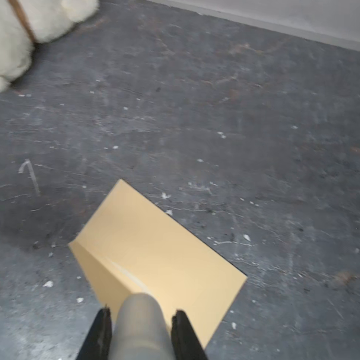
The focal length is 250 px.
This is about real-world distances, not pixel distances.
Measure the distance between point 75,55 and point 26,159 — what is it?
210 mm

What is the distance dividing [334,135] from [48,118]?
0.460 meters

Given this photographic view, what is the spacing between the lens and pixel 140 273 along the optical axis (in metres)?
0.342

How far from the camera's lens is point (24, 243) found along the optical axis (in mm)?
350

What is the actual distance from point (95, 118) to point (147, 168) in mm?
128

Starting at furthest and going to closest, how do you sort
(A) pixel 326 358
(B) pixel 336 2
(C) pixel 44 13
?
(B) pixel 336 2 > (C) pixel 44 13 > (A) pixel 326 358

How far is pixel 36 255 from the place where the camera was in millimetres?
346

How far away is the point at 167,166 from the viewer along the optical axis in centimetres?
39.0

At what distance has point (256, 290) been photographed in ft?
1.122

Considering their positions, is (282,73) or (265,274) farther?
(282,73)

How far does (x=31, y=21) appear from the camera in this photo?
39.8 cm

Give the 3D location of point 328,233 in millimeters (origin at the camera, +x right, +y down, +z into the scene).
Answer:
(192, 67, 365)

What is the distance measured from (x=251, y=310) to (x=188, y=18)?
0.468 meters

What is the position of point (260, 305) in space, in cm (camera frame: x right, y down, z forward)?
(9.8, 14.9, 33.6)

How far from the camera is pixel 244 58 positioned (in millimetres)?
450

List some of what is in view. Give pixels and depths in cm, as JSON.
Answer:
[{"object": "cap", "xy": [142, 341], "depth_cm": 7.3}]

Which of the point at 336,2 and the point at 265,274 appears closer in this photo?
the point at 265,274

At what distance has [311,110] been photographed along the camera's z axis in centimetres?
42.0
